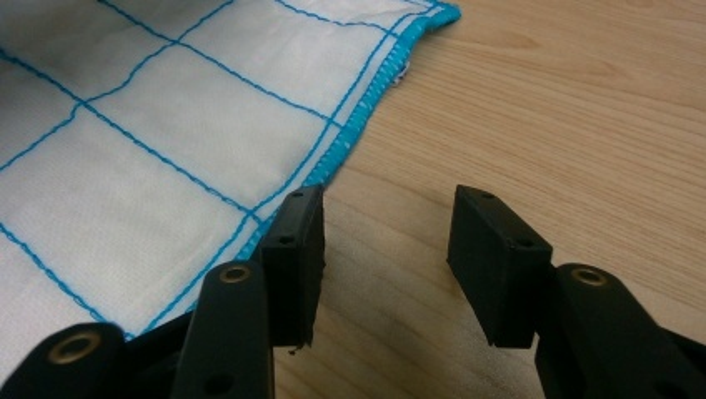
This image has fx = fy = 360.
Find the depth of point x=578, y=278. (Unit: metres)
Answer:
0.063m
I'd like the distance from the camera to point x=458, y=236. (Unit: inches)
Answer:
3.5in
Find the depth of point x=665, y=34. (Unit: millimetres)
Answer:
166mm
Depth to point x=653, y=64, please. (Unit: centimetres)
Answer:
15.6cm
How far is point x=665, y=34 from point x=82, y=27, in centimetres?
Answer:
26.6cm
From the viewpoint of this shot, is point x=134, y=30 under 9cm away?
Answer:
No
